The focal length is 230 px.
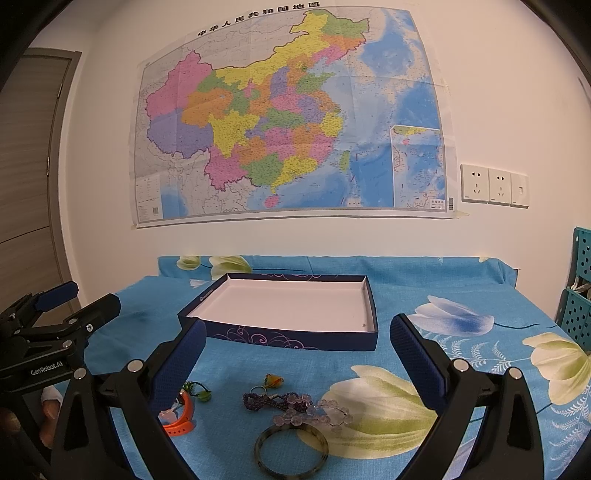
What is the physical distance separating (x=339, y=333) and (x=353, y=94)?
0.483 m

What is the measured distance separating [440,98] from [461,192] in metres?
0.235

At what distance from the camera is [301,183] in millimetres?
490

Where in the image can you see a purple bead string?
(275, 401)

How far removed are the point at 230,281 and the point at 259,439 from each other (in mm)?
367

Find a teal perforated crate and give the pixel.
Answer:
(578,298)

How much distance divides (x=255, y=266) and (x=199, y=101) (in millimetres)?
486

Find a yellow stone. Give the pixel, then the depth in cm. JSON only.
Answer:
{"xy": [276, 381], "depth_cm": 21.7}

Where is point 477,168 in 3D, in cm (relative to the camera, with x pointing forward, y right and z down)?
(38.2, 43.0, -20.8)

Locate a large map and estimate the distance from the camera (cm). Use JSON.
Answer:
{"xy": [292, 122], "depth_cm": 45.0}

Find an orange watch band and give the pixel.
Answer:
[185, 416]

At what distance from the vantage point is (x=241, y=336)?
29.5 centimetres

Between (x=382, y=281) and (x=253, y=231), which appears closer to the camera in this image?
(x=382, y=281)

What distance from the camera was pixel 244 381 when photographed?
8.94 inches

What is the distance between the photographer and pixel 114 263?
718mm

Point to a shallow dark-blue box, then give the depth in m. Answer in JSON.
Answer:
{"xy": [296, 338], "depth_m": 0.277}

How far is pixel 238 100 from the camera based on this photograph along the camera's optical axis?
45.6cm

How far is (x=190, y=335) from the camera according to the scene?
0.286 ft

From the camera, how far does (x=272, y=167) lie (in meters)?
0.491

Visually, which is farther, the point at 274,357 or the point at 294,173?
the point at 294,173

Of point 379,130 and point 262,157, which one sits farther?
point 262,157

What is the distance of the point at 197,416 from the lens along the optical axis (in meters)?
0.171

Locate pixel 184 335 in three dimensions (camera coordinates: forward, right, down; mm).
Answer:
(84, -48, 34)
